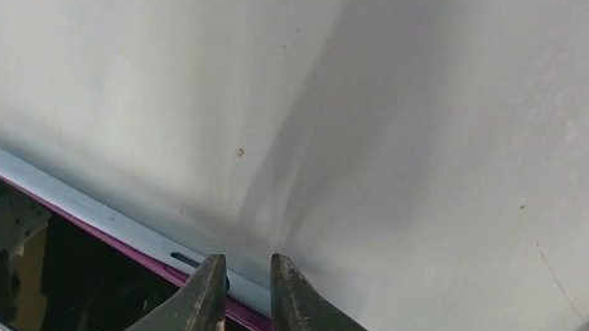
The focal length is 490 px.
Prompt: From the fingertips, how far forward (along the gripper axis) is the phone at pixel (48, 263)?
Response: Approximately 16 millimetres

Prompt: Is the phone at pixel (48, 263) further left than the gripper is?
Response: Yes

